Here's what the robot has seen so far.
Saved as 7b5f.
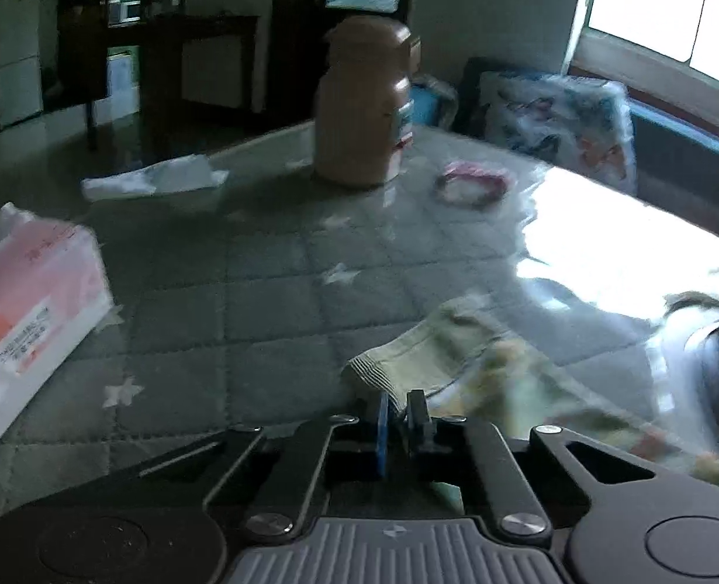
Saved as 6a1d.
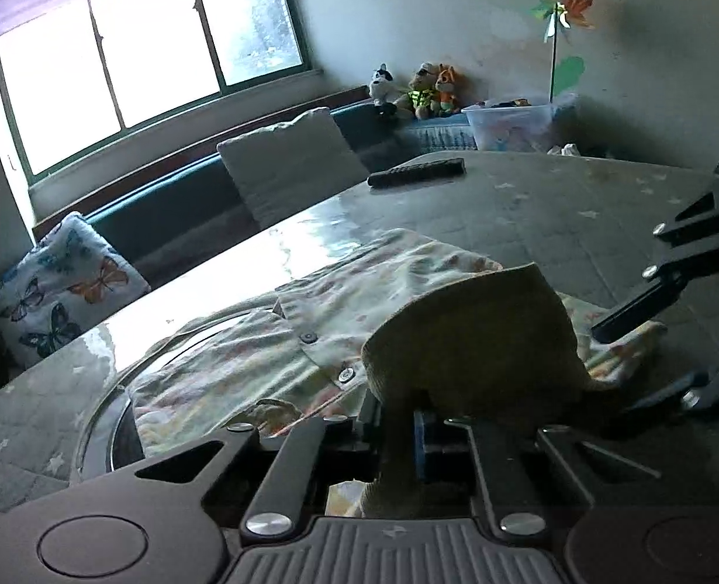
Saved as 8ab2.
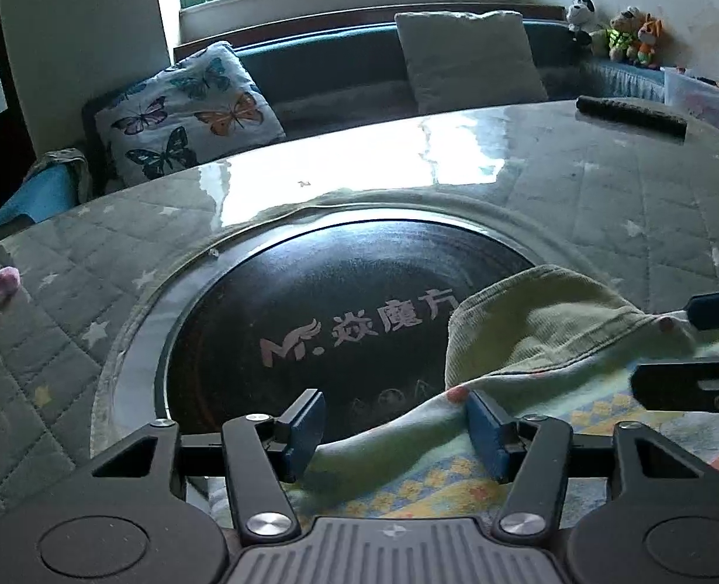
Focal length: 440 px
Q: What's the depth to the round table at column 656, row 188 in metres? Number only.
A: 0.316
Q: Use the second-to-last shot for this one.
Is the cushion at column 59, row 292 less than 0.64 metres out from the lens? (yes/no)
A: No
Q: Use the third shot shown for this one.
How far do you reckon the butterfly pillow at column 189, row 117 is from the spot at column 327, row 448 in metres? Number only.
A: 1.493
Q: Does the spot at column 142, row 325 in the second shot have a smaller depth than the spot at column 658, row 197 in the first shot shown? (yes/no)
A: Yes
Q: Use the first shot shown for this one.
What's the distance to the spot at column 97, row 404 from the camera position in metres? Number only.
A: 0.173
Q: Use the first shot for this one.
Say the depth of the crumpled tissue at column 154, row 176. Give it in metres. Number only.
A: 0.359
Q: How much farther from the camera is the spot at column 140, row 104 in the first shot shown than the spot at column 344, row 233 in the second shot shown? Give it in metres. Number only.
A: 2.241
